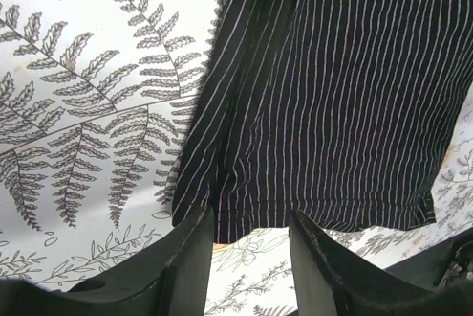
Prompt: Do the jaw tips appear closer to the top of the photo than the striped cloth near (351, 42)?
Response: no

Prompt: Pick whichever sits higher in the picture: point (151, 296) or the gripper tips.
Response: the gripper tips

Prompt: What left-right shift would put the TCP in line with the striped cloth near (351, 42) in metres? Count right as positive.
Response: 0.046

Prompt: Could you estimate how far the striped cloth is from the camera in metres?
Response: 0.173

